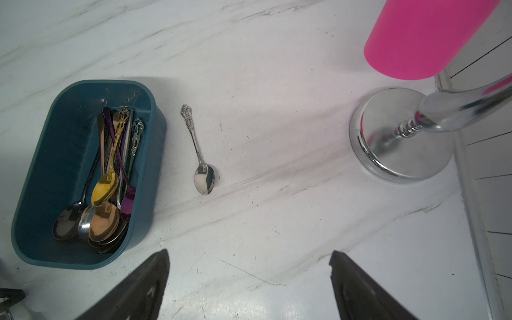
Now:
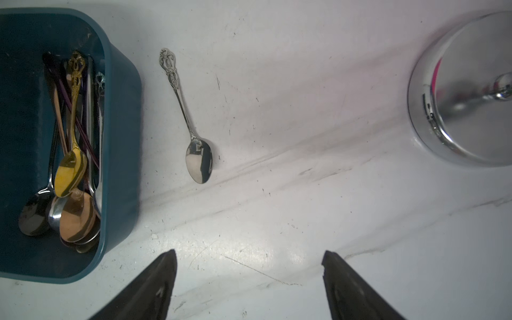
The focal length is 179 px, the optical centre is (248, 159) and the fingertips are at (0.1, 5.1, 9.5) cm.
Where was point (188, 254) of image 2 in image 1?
[189, 259]
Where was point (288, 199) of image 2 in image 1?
[271, 210]
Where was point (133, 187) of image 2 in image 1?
[151, 200]
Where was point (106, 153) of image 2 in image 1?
[141, 172]
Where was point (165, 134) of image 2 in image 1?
[180, 161]
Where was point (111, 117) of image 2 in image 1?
[147, 147]
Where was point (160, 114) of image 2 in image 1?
[178, 146]
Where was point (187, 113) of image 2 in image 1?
[198, 146]
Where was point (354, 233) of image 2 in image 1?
[324, 236]
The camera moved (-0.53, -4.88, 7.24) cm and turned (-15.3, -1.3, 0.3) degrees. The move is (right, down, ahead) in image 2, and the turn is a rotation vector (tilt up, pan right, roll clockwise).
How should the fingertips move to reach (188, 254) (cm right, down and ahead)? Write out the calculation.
Same point in image 1: (189, 259)
Lens distortion: small
Without the rotation = (189, 259) rotated by (15.3, 1.3, -0.3) degrees = (200, 203)
Disparity in y = 203 - 254 = -51 px
Pixels from centre = 203 - 159 = 44 px
Depth = (focal length * move down - pixels from centre * move ahead) / disparity = (179 * (-4.88) - 44 * 7.24) / (-51) = (-873.52 - 318.56) / (-51) = -1192.08 / (-51) = 23.4 cm
Right of the camera ≈ -7.8 cm
Down from the camera ≈ 11.5 cm
From the fingertips = (right, down, depth) - fingertips = (-7.8, 11.5, 23.4) - (0.1, 5.1, 9.5) = (-7.9, 6.4, 13.9) cm
If I closed now, would that point be between the fingertips? no
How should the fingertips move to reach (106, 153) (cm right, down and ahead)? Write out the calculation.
Same point in image 1: (141, 172)
Lens distortion: small
Without the rotation = (141, 172) rotated by (15.3, 1.3, -0.3) degrees = (145, 124)
Disparity in x = 145 - 106 = 39 px
Pixels from centre = 145 - 248 = -103 px
Depth = (focal length * move right - pixels from centre * move ahead) / disparity = (179 * (-0.53) - (-103) * 7.24) / 39 = (-94.87 - (-745.72)) / 39 = 650.85 / 39 = 16.7 cm
Right of the camera = (x - centre x) * depth / focal length = (106 - 248) * 16.7 / 179 = -13.2 cm
Down from the camera = (y - centre y) * depth / focal length = (153 - 159) * 16.7 / 179 = -0.6 cm
From the fingertips = (right, down, depth) - fingertips = (-13.2, -0.6, 16.7) - (0.1, 5.1, 9.5) = (-13.3, -5.7, 7.2) cm
If I closed now, would that point be between the fingertips? no
